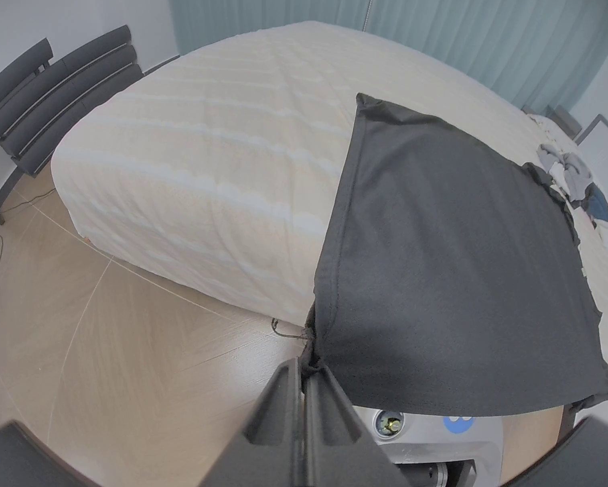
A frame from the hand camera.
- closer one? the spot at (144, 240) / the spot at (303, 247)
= spot at (303, 247)
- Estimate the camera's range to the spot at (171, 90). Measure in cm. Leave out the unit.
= 28.8
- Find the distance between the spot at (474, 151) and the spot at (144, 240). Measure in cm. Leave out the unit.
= 56.1
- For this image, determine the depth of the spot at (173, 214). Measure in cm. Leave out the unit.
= 20.1
